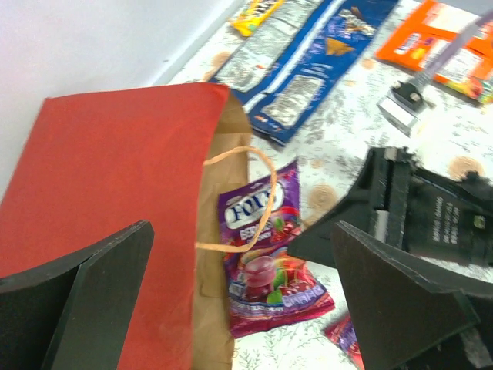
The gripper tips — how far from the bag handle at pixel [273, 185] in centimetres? 16.5
